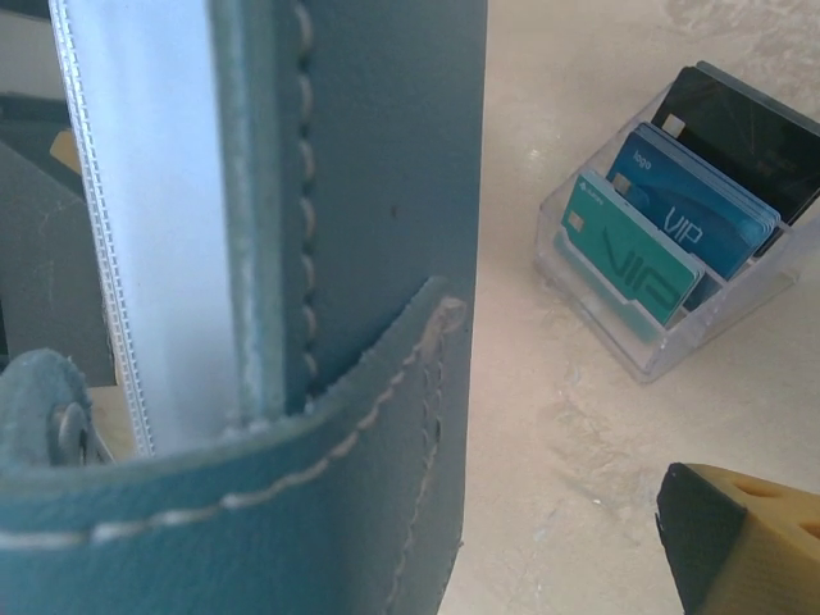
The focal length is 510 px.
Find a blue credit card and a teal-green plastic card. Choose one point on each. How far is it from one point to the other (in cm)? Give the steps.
Blue credit card: pixel (713, 218), depth ≈ 23.6 cm
Teal-green plastic card: pixel (647, 269), depth ≈ 25.4 cm
Offset in the image plane ≈ 3.2 cm
Depth offset = 25.4 - 23.6 = 1.8 cm
Total distance = sqrt(offset in the image plane^2 + depth offset^2) = sqrt(3.2^2 + 1.8^2) = 3.7 cm
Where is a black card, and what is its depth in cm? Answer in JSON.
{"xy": [756, 140], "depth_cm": 23.0}
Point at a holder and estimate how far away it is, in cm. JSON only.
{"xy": [647, 346], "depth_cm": 27.3}
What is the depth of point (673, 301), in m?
0.24
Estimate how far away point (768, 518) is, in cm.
7.0
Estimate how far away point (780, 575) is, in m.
0.07
